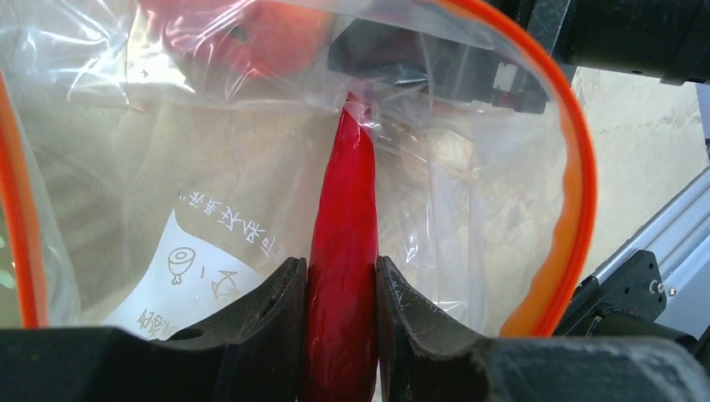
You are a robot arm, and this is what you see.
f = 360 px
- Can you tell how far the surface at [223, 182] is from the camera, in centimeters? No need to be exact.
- 19 centimeters
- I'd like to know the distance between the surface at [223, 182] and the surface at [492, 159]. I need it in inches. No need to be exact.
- 7 inches
